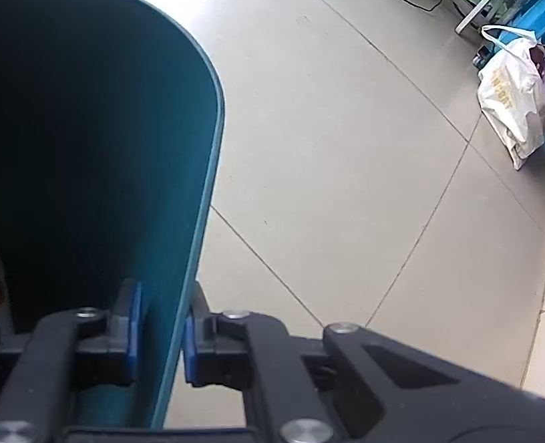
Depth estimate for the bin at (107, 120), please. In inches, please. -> 7.4 inches from the camera.
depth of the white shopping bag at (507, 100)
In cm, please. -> Somewhere near 90.3 centimetres.
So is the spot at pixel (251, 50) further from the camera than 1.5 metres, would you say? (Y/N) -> N.
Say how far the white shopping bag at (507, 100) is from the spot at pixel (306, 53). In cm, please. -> The distance is about 46.7 centimetres.
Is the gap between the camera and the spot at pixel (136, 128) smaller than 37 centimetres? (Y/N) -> Y.
